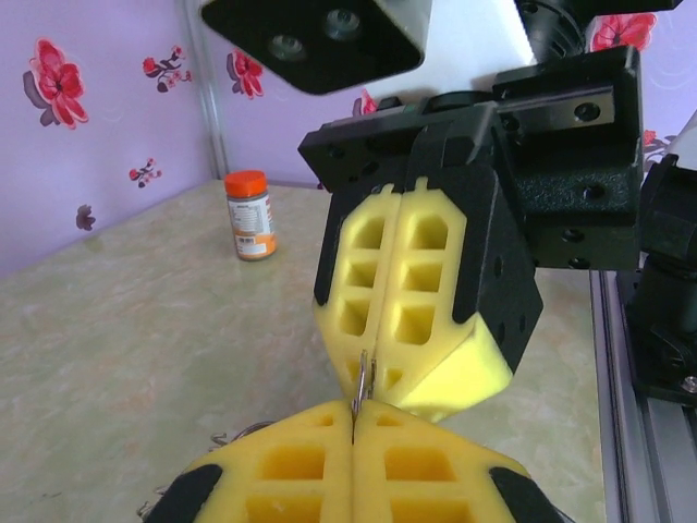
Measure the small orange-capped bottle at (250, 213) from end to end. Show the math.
Real size ≈ 11.2 cm
Opposite edges: (243, 171), (259, 258)
Size in pixels = √((259 − 243)² + (258 − 171)²) = 88 px
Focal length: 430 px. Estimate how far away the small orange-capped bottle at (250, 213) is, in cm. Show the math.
Distance = focal length × real size ÷ size in pixels = 430 × 11.2 ÷ 88 = 54.7 cm
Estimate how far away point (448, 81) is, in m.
0.133
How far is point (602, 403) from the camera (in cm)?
33.0
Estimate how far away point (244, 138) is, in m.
0.892
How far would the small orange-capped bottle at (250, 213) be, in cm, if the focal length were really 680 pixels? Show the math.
Distance = focal length × real size ÷ size in pixels = 680 × 11.2 ÷ 88 = 86.5 cm
